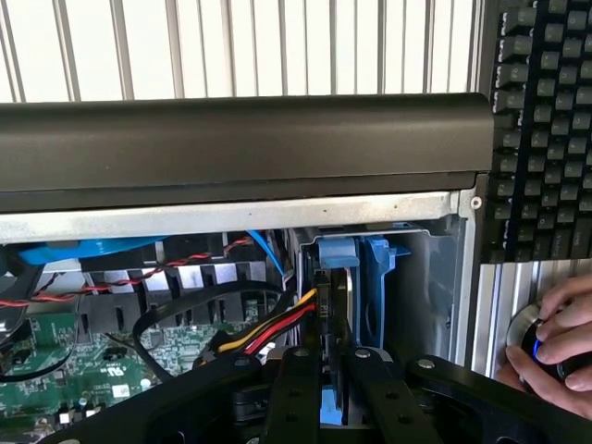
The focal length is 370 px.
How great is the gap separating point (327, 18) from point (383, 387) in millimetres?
287

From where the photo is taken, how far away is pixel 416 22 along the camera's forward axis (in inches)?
11.66

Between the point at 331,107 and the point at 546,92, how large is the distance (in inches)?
9.23

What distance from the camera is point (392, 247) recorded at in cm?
19.8

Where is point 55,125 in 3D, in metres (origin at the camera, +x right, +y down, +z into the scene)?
(-0.083, -0.035, 0.124)

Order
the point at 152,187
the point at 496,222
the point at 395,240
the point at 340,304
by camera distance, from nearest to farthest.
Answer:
the point at 152,187, the point at 340,304, the point at 395,240, the point at 496,222

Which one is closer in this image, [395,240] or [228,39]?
[395,240]

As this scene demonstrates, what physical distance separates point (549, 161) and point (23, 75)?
418mm

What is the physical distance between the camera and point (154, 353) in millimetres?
310

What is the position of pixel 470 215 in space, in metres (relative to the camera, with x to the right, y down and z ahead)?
(0.071, -0.004, 0.148)

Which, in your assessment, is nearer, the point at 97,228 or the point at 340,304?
the point at 97,228

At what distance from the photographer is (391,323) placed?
0.800 feet

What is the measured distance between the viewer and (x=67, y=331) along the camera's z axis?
0.975ft

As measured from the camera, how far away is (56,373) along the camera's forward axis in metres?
0.301

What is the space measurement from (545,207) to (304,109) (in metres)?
0.269

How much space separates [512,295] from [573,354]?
6.8 centimetres

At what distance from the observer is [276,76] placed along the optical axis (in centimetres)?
29.3

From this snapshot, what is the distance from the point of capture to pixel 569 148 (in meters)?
0.291

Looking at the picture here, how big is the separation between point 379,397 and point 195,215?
0.289 feet

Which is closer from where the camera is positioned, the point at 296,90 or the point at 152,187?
the point at 152,187

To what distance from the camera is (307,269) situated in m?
0.171

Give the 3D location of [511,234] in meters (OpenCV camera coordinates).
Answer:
(0.181, 0.007, 0.304)

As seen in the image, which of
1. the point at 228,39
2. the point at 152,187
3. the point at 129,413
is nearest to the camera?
the point at 129,413
